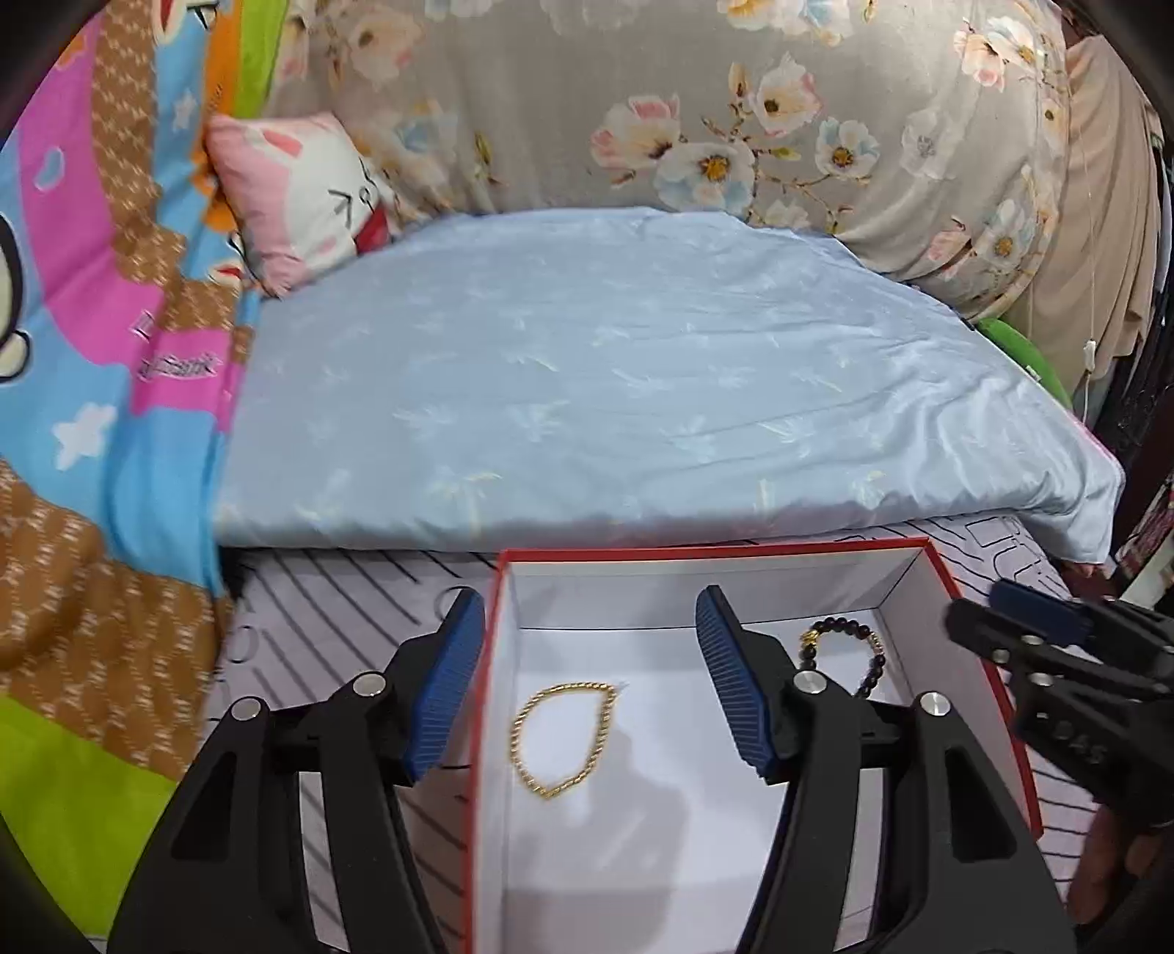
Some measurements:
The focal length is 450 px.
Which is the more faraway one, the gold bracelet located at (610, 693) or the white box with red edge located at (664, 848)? The gold bracelet.
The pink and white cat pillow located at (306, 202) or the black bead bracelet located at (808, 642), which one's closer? The black bead bracelet.
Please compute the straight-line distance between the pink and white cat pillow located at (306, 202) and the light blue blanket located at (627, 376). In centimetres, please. 59.8cm.
